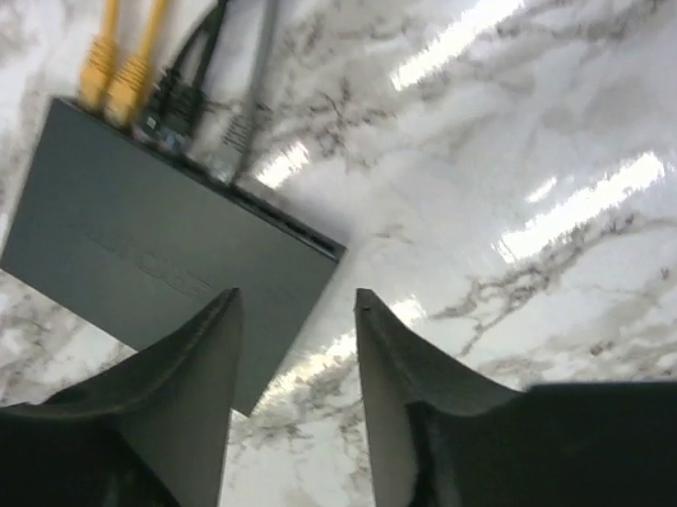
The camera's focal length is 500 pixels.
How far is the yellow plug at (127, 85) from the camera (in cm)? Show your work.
True span ~ 3.4 cm
Edges: (114, 124), (138, 55)
Span in pixels = sqrt((138 - 114)**2 + (124 - 55)**2) = 73 px
Depth = focal length * true span / span in pixels = 500 * 3.4 / 73 = 23.3 cm
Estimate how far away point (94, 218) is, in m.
0.25
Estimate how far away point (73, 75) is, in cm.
25.7
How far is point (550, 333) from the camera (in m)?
0.24
